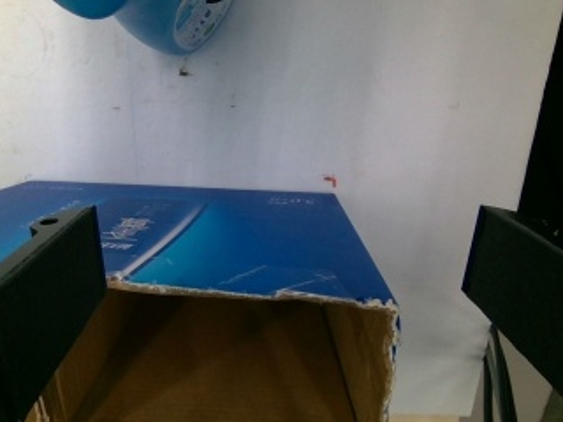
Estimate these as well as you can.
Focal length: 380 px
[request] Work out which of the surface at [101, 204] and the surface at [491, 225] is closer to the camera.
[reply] surface at [491, 225]
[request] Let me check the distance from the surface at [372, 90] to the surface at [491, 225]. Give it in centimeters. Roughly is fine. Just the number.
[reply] 21
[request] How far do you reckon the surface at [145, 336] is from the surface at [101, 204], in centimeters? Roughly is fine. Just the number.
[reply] 10
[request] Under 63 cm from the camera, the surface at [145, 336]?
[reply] yes
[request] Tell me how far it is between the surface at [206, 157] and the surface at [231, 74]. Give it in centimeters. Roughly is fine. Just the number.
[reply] 6
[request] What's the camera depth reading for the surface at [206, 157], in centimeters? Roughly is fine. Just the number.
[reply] 29
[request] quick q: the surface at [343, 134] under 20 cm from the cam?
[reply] no
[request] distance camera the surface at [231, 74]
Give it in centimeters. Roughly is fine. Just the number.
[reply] 27
